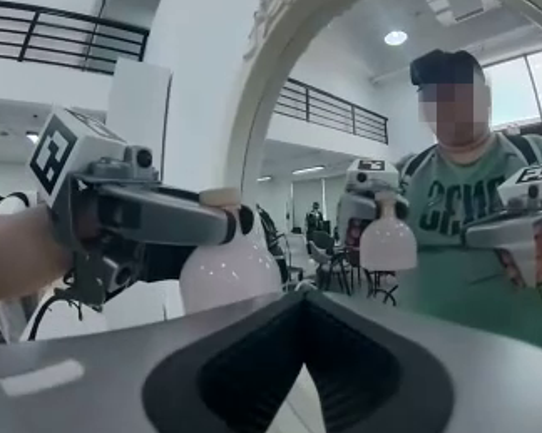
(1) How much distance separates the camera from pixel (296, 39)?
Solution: It's 25.7 cm away.
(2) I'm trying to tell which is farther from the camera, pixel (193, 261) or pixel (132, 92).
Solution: Pixel (132, 92) is further.
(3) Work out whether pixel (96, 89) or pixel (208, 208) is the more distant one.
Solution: Pixel (96, 89) is deeper.
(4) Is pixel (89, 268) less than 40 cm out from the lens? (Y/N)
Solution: Y
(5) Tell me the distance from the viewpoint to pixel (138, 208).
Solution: It's about 15.6 cm away.
